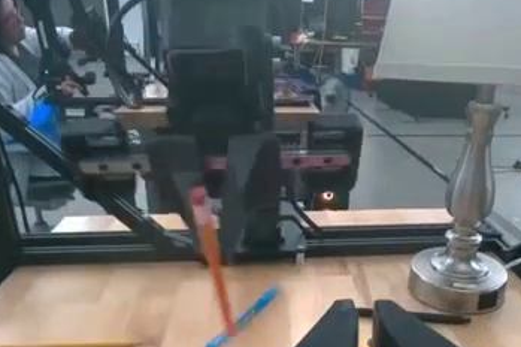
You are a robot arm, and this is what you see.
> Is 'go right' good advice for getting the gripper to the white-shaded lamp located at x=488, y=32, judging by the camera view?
yes
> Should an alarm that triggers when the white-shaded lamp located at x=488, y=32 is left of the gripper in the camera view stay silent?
yes
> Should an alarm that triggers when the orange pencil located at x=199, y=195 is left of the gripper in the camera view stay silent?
no
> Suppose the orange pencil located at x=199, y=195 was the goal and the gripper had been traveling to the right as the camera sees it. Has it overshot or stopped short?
overshot
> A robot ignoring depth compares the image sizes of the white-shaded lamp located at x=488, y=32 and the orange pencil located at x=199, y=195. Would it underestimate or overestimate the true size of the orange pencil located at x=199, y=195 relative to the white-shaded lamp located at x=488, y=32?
overestimate
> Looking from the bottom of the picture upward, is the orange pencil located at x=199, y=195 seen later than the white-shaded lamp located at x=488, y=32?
no
